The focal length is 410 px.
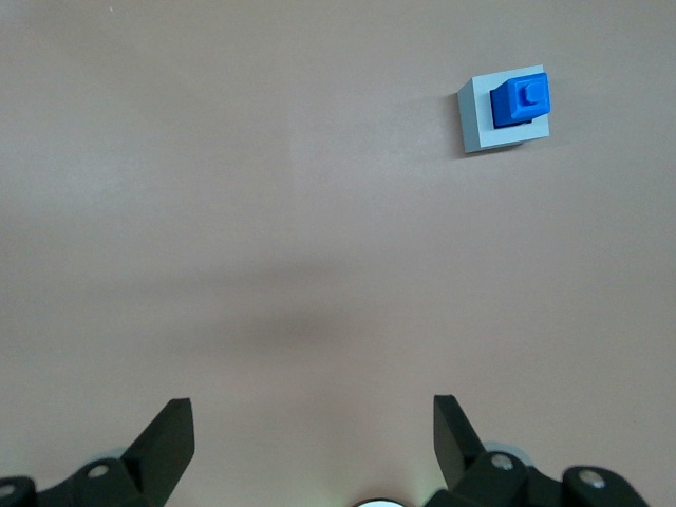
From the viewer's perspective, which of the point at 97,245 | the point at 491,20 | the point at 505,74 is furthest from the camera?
the point at 97,245

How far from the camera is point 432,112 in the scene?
0.606 m

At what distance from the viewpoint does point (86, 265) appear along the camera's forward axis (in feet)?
2.152

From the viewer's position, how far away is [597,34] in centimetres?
58.3

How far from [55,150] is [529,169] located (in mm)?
735

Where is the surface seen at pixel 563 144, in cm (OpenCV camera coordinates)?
(33.0, -16.5, 60.4)

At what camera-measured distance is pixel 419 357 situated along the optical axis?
2.145ft

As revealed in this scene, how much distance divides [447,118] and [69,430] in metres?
0.812

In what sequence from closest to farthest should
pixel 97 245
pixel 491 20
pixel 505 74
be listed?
pixel 505 74 → pixel 491 20 → pixel 97 245

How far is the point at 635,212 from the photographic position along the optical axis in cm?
61.2

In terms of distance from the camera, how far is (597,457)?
66.3 centimetres

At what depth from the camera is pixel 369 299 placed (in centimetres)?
64.5

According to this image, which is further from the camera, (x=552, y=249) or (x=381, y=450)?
(x=381, y=450)

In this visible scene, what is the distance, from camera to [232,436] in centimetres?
68.5

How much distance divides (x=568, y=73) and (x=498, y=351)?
1.418ft

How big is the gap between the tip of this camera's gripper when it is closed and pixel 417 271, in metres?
0.499

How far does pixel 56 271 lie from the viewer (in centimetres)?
65.9

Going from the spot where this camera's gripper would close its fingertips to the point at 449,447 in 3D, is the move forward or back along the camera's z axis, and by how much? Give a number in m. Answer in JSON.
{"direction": "back", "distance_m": 0.037}

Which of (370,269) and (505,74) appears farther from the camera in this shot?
(370,269)

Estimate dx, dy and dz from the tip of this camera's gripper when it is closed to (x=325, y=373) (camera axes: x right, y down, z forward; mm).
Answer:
(-18, 141, 508)

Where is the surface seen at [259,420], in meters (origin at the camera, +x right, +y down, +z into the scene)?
(-0.140, 0.280, 0.679)

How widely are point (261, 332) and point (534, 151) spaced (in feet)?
1.666

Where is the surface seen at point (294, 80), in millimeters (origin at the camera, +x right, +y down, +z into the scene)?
(-73, -260, 608)

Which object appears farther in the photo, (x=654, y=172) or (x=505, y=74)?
(x=654, y=172)

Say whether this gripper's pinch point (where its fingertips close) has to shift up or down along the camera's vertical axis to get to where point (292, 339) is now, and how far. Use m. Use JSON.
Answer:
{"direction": "down", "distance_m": 0.085}

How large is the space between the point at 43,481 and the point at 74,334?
11.00 inches

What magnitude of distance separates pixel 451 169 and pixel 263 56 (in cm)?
32.9
